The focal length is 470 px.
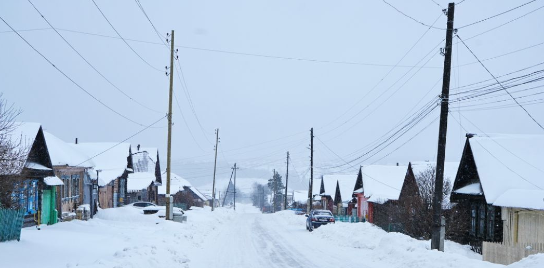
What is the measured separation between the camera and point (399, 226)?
111 ft

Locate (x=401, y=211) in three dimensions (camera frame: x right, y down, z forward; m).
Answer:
(8.66, 5.20, 31.17)

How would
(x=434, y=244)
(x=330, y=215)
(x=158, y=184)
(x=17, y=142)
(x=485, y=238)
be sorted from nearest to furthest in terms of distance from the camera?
1. (x=434, y=244)
2. (x=17, y=142)
3. (x=485, y=238)
4. (x=330, y=215)
5. (x=158, y=184)

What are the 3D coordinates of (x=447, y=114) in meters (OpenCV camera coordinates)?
(6.41, -0.73, 17.14)

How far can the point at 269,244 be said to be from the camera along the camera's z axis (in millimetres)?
23616

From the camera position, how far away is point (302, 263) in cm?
1614

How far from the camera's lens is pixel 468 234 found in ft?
98.7

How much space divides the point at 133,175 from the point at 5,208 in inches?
1597

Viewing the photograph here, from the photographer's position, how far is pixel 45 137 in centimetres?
3069

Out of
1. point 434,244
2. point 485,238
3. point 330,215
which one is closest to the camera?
point 434,244

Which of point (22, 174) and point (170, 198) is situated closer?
point (22, 174)

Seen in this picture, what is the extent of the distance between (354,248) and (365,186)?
100ft

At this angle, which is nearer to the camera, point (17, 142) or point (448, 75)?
point (448, 75)

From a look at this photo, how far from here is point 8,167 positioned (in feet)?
56.1

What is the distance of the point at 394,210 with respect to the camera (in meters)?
36.6

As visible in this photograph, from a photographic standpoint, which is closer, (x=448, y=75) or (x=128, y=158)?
(x=448, y=75)

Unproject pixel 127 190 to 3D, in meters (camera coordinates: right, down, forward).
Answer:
(-16.60, 6.47, 53.42)

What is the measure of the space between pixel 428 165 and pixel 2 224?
30092 mm

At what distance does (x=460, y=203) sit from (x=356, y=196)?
3071 cm

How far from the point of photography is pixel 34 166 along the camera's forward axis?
24774mm

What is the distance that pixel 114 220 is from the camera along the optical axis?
109ft

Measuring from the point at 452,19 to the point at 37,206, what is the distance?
24225mm

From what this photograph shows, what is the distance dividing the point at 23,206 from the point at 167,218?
8.22 metres
